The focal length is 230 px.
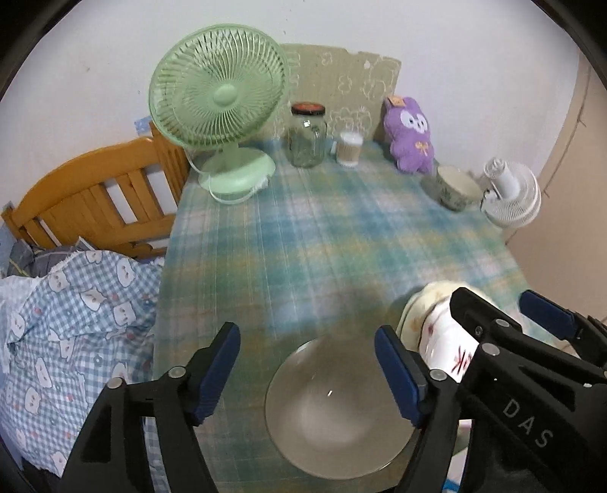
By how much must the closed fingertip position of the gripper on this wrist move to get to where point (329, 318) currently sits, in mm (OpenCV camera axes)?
(31, 35, 163)

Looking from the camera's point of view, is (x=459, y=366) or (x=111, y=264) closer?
(x=459, y=366)

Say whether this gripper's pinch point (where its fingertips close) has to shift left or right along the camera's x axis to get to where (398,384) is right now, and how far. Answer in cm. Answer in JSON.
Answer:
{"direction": "right", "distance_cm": 3.7}

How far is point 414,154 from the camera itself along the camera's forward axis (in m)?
0.487

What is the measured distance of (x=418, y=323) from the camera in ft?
0.810

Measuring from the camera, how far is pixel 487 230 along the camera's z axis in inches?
16.87

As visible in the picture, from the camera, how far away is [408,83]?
446 millimetres

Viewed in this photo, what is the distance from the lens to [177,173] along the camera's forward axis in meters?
0.518

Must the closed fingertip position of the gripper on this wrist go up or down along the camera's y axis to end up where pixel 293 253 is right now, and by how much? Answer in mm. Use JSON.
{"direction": "up", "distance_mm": 52}

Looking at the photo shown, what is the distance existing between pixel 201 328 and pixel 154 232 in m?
0.569

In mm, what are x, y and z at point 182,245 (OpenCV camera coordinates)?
(-206, -32, 350)

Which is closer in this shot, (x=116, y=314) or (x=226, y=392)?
(x=226, y=392)

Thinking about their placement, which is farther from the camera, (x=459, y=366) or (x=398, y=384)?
(x=459, y=366)

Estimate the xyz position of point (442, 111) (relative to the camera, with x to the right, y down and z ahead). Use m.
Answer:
(0.425, -0.477, 0.516)

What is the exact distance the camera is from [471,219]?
0.443m

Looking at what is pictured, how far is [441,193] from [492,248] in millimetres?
170

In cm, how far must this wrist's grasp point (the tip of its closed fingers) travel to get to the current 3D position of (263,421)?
16.9

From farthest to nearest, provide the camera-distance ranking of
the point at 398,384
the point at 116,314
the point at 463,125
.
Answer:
the point at 463,125, the point at 116,314, the point at 398,384

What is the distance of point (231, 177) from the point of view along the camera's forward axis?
0.433 metres

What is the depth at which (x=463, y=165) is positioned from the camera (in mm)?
704

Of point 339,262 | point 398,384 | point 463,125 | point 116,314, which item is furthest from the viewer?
point 463,125

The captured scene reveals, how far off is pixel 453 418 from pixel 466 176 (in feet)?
1.904

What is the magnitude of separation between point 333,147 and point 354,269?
0.329 meters

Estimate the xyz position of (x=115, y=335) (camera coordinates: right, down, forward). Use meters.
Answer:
(-0.470, 0.174, 0.414)

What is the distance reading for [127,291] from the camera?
1.816ft

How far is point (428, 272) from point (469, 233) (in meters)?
0.188

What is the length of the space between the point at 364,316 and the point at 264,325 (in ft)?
0.428
